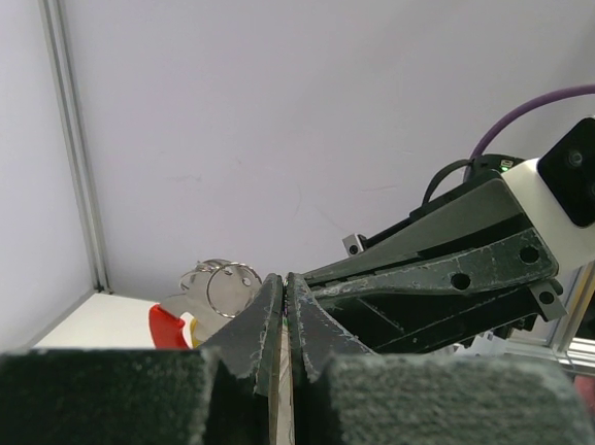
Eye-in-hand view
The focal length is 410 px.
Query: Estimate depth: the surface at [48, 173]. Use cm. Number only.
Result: 78.9
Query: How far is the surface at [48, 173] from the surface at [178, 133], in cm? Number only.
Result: 27.6
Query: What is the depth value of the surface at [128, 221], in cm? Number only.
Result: 89.0
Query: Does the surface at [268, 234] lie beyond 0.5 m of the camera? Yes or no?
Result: Yes.
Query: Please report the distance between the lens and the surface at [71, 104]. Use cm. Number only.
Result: 79.8
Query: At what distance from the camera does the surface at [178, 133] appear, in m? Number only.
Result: 0.781
